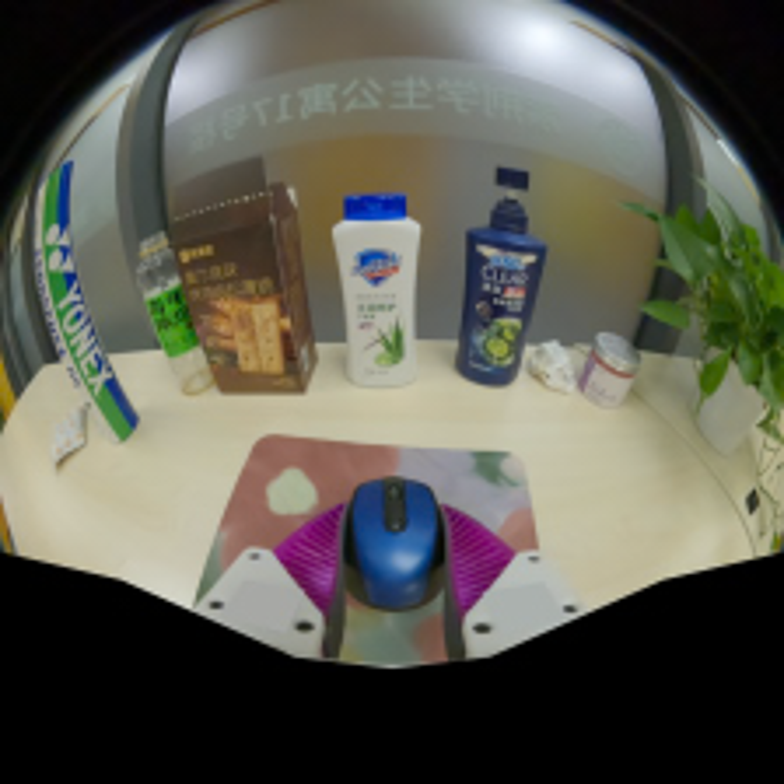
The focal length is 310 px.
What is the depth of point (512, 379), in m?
0.34
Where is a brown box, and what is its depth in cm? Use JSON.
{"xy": [239, 250], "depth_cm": 22.7}
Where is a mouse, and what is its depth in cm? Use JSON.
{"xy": [393, 523], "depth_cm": 12.2}
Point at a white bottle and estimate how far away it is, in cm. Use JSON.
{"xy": [376, 246], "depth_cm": 24.3}
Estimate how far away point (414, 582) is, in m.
0.11
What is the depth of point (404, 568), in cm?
10.9
